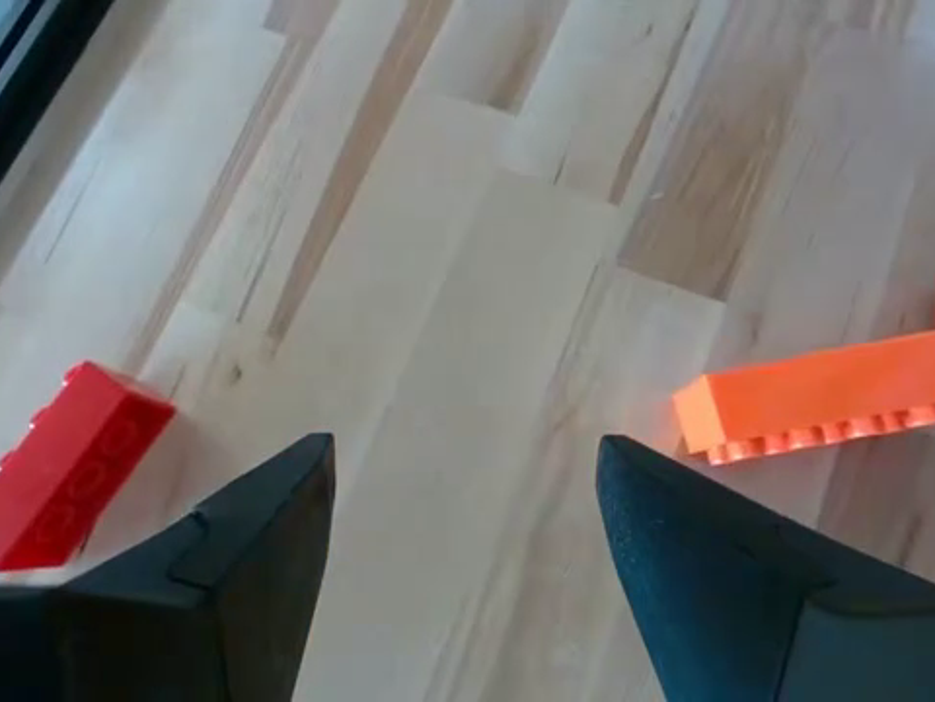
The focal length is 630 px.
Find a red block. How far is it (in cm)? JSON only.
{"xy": [28, 523], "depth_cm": 18.3}
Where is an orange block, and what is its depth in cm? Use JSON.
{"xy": [832, 396], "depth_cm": 16.6}
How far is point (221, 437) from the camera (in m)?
0.212
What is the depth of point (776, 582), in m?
0.062
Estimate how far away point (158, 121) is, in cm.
24.8
